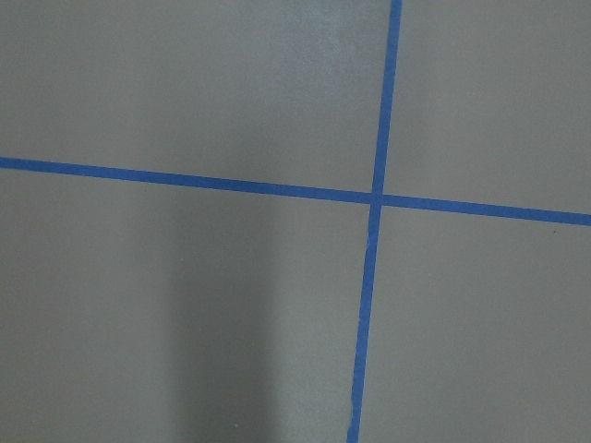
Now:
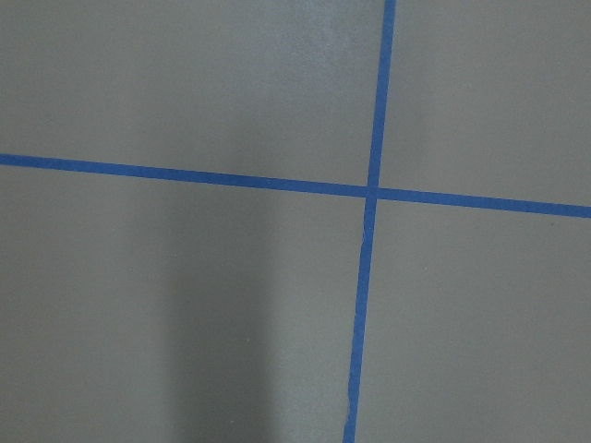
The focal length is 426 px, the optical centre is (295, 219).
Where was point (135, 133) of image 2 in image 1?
[142, 138]
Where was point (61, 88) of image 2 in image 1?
[70, 93]
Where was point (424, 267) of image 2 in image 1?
[427, 273]
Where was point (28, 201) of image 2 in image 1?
[36, 205]
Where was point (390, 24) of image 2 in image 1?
[395, 33]
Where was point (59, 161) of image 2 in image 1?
[67, 166]
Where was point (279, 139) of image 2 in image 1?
[285, 146]
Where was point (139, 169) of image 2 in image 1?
[147, 174]
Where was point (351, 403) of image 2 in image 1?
[354, 408]
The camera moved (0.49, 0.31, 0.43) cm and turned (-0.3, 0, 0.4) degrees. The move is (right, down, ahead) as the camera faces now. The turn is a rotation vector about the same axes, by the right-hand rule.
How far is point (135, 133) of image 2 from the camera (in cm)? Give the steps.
Match in image 1: (142, 138)
Lens distortion: small
Without the rotation = (142, 138) rotated by (0.3, 0, -0.4) degrees = (141, 137)
Disparity in x = 141 - 135 = 6 px, too small to triangulate
Estimated depth: about 39.1 cm
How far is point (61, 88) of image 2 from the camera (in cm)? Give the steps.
Match in image 1: (70, 93)
Lens distortion: small
Without the rotation = (70, 93) rotated by (0.3, 0, -0.4) degrees = (69, 92)
Disparity in x = 69 - 61 = 8 px, too small to triangulate
Estimated depth: about 39.1 cm
